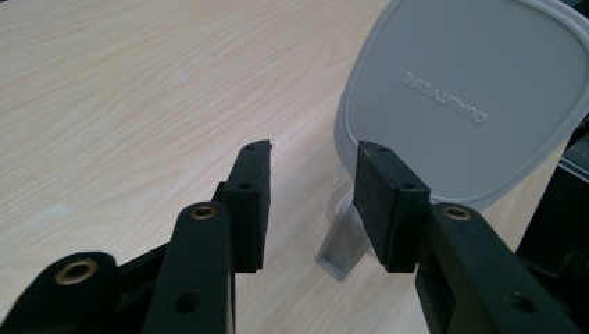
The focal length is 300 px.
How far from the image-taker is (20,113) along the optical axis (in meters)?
0.276

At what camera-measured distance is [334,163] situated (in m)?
0.270

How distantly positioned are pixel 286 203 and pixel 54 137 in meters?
0.214

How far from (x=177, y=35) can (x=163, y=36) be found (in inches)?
0.63

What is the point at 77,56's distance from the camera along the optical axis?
32.5 centimetres

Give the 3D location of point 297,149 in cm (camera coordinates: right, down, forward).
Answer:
(0.3, -1.6, 27.5)

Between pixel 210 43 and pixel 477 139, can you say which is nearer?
pixel 477 139

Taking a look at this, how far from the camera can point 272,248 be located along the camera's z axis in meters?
0.223

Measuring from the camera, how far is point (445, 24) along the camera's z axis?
133mm

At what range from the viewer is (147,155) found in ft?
0.855

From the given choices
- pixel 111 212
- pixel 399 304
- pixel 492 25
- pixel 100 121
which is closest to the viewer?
pixel 492 25

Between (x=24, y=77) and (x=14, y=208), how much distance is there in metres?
0.156

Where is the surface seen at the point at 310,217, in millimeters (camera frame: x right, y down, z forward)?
(13, 40, 239)

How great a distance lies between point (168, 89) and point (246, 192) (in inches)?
10.58

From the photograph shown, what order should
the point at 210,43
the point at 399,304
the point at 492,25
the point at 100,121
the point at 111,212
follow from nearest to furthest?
the point at 492,25 < the point at 399,304 < the point at 111,212 < the point at 100,121 < the point at 210,43

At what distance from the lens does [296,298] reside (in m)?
0.205

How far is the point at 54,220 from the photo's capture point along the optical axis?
0.223 meters

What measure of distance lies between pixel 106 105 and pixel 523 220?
0.390 metres

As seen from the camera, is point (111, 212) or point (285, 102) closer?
point (111, 212)

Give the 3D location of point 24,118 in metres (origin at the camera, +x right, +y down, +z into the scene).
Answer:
(-0.247, -0.044, 0.273)

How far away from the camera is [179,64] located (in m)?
0.330

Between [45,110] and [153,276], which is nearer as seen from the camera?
[153,276]

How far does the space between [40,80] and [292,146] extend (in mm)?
265
